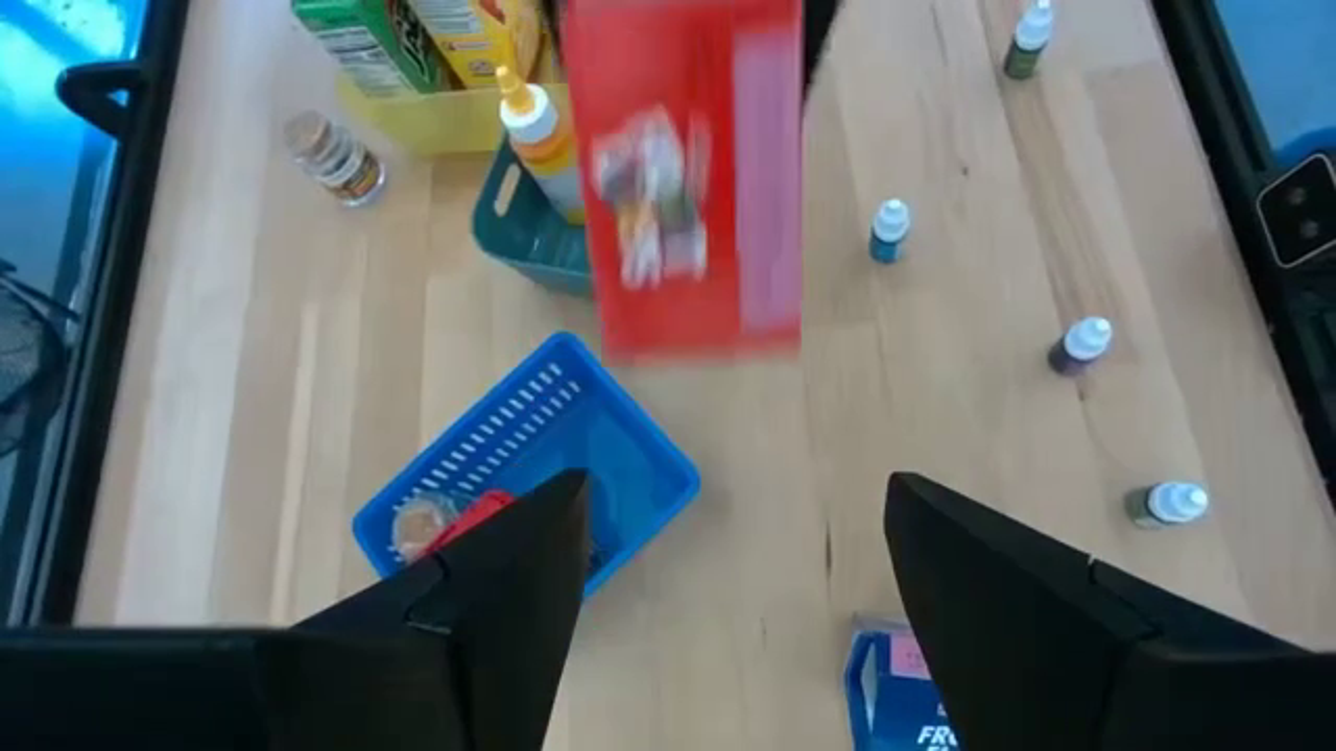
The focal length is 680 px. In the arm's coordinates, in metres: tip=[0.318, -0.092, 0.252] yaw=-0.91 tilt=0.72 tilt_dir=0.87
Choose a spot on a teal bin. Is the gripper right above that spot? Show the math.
Teal bin: pixel (531, 230)
Going straight down, the gripper lands at: (787, 587)
Offset right in the picture ≈ -0.147 m
Offset up in the picture ≈ 0.216 m
Picture right, in the arm's axes = (cos(yaw), sin(yaw)) = (cos(-0.91), sin(-0.91)) = (0.614, -0.790)
Picture up, in the arm's axes = (-sin(yaw), cos(yaw)) = (0.790, 0.614)
Move = offset right * picture right + offset up * picture up = -0.147 * (0.614, -0.790) + 0.216 * (0.790, 0.614) = (0.080, 0.249) m
New position = tip + move = (0.318, -0.092) + (0.080, 0.249) = (0.398, 0.157) m
Length of the move = sqrt(0.080^2 + 0.249^2) = 0.262 m
Lined up (within 0.02 m)? 0.262 >= 0.02, so no
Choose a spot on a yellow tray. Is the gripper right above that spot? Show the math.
Yellow tray: pixel (418, 105)
Going straight down, the gripper lands at: (787, 587)
Offset right in the picture ≈ -0.211 m
Offset up in the picture ≈ 0.288 m
Picture right, in the arm's axes = (cos(yaw), sin(yaw)) = (cos(-0.91), sin(-0.91)) = (0.614, -0.790)
Picture up, in the arm's axes = (-sin(yaw), cos(yaw)) = (0.790, 0.614)
Move = offset right * picture right + offset up * picture up = -0.211 * (0.614, -0.790) + 0.288 * (0.790, 0.614) = (0.098, 0.344) m
New position = tip + move = (0.318, -0.092) + (0.098, 0.344) = (0.416, 0.252) m
Length of the move = sqrt(0.098^2 + 0.344^2) = 0.358 m
Lined up (within 0.02 m)? 0.358 >= 0.02, so no
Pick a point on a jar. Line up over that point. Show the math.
Jar: pixel (335, 155)
Going straight down, the gripper lands at: (787, 587)
Offset right in the picture ≈ -0.278 m
Offset up in the picture ≈ 0.273 m
Picture right, in the arm's axes = (cos(yaw), sin(yaw)) = (cos(-0.91), sin(-0.91)) = (0.614, -0.790)
Picture up, in the arm's axes = (-sin(yaw), cos(yaw)) = (0.790, 0.614)
Move = offset right * picture right + offset up * picture up = -0.278 * (0.614, -0.790) + 0.273 * (0.790, 0.614) = (0.045, 0.387) m
New position = tip + move = (0.318, -0.092) + (0.045, 0.387) = (0.363, 0.295) m
Length of the move = sqrt(0.045^2 + 0.387^2) = 0.390 m
Lined up before the move (within 0.02 m)? 0.390 >= 0.02, so no
